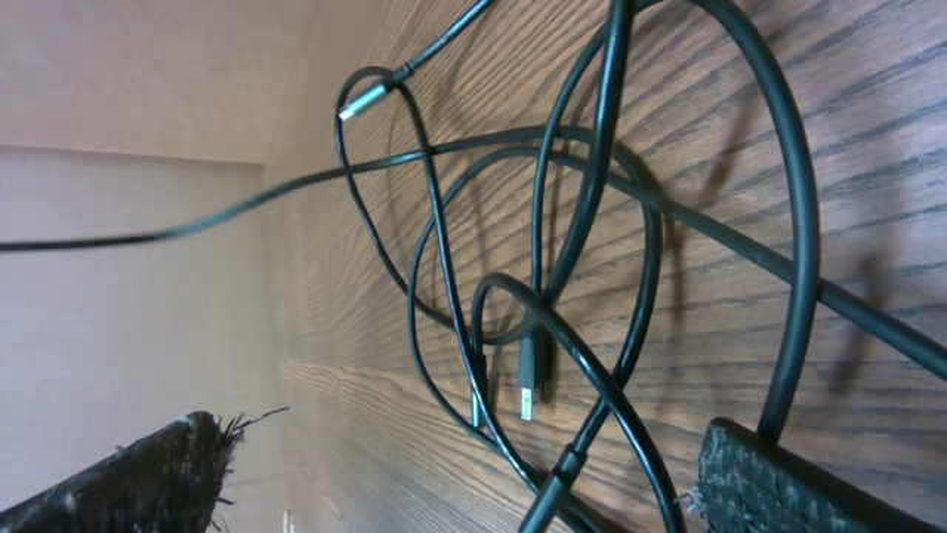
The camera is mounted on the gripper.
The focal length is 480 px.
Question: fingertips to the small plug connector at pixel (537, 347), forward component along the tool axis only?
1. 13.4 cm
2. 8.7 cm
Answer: 2

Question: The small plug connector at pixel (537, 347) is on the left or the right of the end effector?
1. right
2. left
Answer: 1

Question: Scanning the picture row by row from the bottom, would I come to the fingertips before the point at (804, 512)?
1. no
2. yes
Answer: 1

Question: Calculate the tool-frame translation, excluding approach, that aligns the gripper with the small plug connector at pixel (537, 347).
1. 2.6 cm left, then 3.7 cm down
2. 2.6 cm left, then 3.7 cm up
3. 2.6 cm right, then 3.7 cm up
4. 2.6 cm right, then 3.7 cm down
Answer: 4

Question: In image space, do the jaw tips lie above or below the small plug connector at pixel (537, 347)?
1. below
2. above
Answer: 1

